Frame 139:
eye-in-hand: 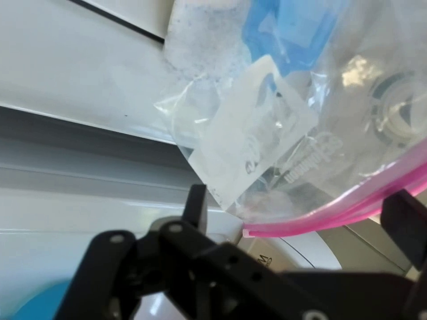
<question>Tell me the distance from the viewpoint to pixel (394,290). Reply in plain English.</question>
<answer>Along the camera's viewing axis, pixel (394,290) is 8.5 centimetres out.</answer>
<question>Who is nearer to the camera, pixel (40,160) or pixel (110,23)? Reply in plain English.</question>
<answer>Of pixel (40,160) and pixel (110,23), the lower depth value goes to pixel (110,23).</answer>
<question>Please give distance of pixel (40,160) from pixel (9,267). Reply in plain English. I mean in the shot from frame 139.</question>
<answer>A string stretched from pixel (40,160) to pixel (9,267) would measure 9.6 centimetres.</answer>
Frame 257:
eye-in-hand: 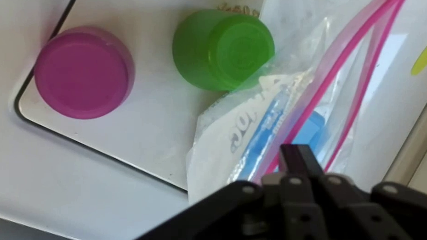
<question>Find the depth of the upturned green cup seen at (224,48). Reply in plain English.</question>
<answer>The depth of the upturned green cup seen at (224,48) is 24.8 centimetres.</answer>
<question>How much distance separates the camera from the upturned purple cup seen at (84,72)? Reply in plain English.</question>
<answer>The upturned purple cup seen at (84,72) sits 22.5 centimetres from the camera.</answer>
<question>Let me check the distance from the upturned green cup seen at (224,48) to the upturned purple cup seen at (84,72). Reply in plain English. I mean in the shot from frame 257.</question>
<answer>Taking depth into account, the upturned green cup seen at (224,48) and the upturned purple cup seen at (84,72) are 9.7 centimetres apart.</answer>
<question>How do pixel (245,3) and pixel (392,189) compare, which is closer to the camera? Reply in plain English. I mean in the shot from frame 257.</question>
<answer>The nearer to the camera, of pixel (245,3) and pixel (392,189), is pixel (392,189).</answer>
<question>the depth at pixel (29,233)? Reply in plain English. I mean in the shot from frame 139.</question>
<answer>In camera coordinates, pixel (29,233) has a depth of 28.8 centimetres.</answer>
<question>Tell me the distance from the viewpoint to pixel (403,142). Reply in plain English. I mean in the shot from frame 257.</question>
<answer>In camera coordinates, pixel (403,142) has a depth of 46.6 centimetres.</answer>
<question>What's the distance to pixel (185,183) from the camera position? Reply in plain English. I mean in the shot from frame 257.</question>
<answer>The camera is separated from pixel (185,183) by 35.8 centimetres.</answer>
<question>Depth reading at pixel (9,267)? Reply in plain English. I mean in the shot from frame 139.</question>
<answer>The picture puts pixel (9,267) at a depth of 29.4 centimetres.</answer>
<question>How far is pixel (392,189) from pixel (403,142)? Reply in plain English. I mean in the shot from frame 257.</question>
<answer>Straight-line distance, pixel (392,189) to pixel (403,142): 40.8 centimetres.</answer>
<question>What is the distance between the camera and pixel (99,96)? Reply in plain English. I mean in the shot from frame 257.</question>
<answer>From where the picture was taken, pixel (99,96) is about 23.1 centimetres away.</answer>
